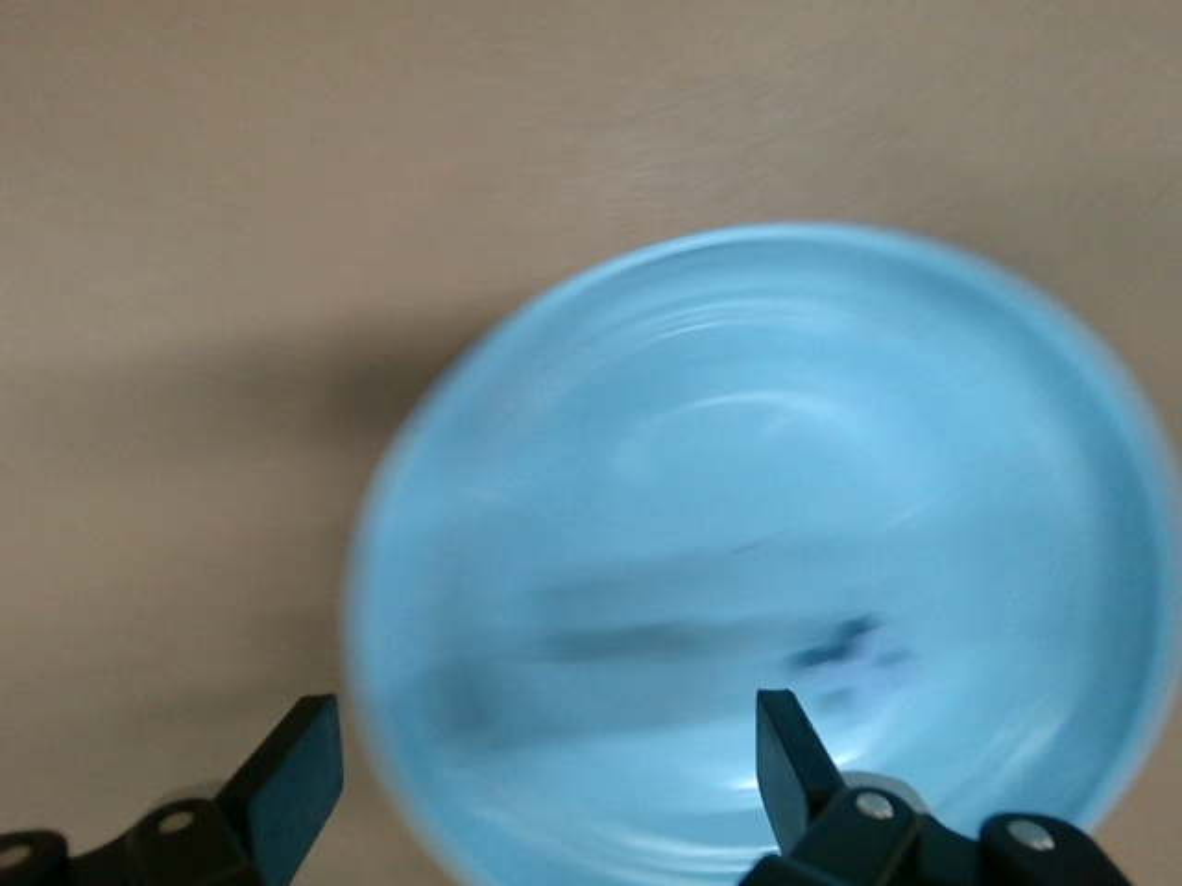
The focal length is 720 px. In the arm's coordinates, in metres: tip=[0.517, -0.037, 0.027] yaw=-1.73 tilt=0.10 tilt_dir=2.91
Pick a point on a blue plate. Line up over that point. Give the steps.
Blue plate: pixel (739, 370)
Where the gripper would land: (554, 644)
Error right in the image ≈ 0.047 m
Error up in the image ≈ 0.073 m
Image right, in the arm's axes = (cos(yaw), sin(yaw)) = (cos(-1.73), sin(-1.73)) = (-0.159, -0.987)
Image up, in the arm's axes = (-sin(yaw), cos(yaw)) = (0.987, -0.159)
Move = error right · image right + error up · image up = 0.047 · (-0.159, -0.987) + 0.073 · (0.987, -0.159) = (0.065, -0.058) m
Target = tip + move = (0.517, -0.037) + (0.065, -0.058) = (0.582, -0.095) m
Length of the move = √(0.065² + (-0.058)²) = 0.087 m
Lined up to begin with (within 0.02 m)? 0.087 ≥ 0.02, so no
